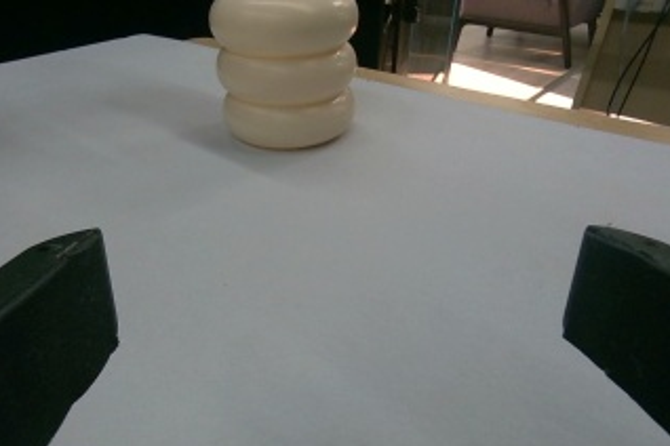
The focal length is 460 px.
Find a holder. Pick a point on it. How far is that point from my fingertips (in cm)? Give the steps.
Where the fingertips would meet: pixel (342, 278), depth ≈ 11.2 cm
Holder: pixel (285, 70), depth ≈ 30.4 cm
Ahead = object depth − fingertip depth = 30.4 − 11.2 = 19.2 cm
Right of the fingertips ≈ -2.3 cm
Down from the fingertips ≈ -12.7 cm
Straight-line distance = √(ahead² + right² + down²) = √(19.2² + (-2.3)² + (-12.7)²) = 23.1 cm
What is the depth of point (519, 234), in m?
0.245
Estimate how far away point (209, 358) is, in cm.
18.3
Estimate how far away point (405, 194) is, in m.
0.282
